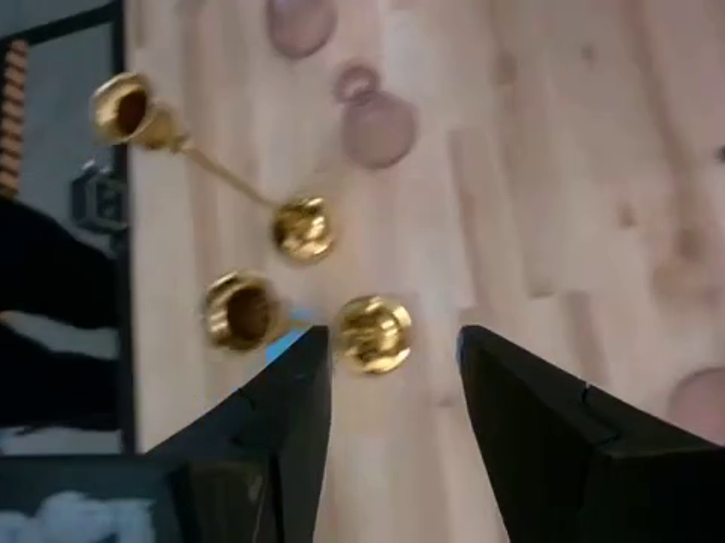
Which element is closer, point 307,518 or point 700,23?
point 307,518

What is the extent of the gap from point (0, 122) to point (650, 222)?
1.936m

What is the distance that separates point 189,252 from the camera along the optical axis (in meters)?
0.468

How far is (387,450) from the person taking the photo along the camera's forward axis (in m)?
0.399

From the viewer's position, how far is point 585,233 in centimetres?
38.8

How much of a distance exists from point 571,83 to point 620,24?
0.063m

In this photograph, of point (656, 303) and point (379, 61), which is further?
point (379, 61)

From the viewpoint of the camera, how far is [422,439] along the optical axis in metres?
0.394

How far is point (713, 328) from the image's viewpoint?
0.358 metres

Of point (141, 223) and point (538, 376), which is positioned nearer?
point (538, 376)

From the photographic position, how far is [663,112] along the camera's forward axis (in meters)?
0.388

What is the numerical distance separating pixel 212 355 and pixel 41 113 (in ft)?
5.281

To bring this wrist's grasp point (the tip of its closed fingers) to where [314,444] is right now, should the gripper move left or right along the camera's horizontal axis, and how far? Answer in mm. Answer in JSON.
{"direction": "left", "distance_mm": 18}

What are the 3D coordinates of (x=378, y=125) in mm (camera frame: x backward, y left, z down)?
(-443, -14, -131)

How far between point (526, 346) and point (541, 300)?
38mm

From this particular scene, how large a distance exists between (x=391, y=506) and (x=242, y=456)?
37.5 cm

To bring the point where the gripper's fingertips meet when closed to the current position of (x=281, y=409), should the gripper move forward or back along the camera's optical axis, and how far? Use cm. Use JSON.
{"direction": "back", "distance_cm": 4.1}

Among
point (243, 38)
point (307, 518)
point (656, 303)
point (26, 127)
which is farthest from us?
point (26, 127)

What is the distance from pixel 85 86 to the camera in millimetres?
1591

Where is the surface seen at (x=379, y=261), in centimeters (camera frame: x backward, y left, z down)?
(-42.4, -1.5, -0.8)

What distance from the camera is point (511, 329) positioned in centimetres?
39.1

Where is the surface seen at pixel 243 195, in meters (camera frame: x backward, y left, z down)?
(-0.464, 0.112, -0.072)

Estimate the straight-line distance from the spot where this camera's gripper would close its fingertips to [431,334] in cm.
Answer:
30.1

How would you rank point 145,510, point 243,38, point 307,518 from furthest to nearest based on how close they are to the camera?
1. point 243,38
2. point 307,518
3. point 145,510

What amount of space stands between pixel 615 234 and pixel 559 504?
1.192 ft

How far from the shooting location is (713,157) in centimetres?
37.5

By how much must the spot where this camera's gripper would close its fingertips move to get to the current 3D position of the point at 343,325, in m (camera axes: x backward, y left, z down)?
(-0.312, 0.026, 0.028)
